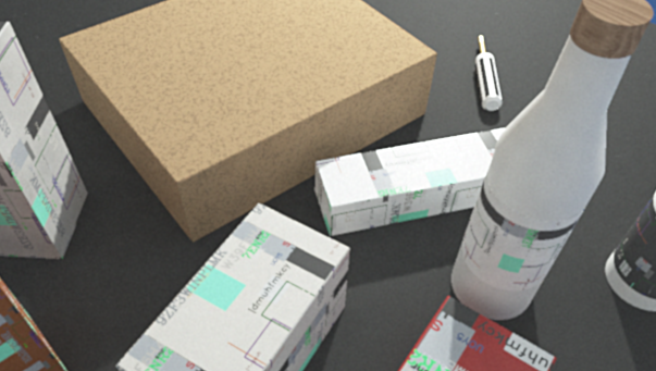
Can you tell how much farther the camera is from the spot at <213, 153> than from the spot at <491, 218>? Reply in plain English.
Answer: The camera's distance to the spot at <213, 153> is greater than its distance to the spot at <491, 218> by 0.069 m.
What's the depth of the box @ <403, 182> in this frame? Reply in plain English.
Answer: From the viewpoint of this photo, the box @ <403, 182> is 0.447 m away.
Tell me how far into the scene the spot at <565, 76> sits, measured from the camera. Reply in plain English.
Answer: The camera sees the spot at <565, 76> at a depth of 0.279 m.
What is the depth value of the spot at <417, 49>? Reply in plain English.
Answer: The spot at <417, 49> has a depth from the camera of 0.505 m.
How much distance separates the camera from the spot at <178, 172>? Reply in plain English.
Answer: Measured from the camera, the spot at <178, 172> is 0.405 m away.
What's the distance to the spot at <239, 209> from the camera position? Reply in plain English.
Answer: The distance from the camera to the spot at <239, 209> is 0.462 m.
